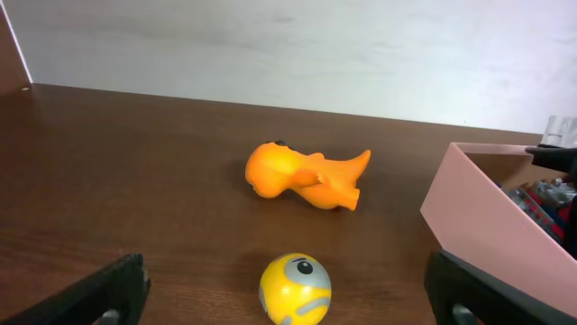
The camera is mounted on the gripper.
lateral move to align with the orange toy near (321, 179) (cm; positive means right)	3.5
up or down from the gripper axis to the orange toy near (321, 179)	down
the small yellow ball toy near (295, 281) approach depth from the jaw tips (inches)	3.2
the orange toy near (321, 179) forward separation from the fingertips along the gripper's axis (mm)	213
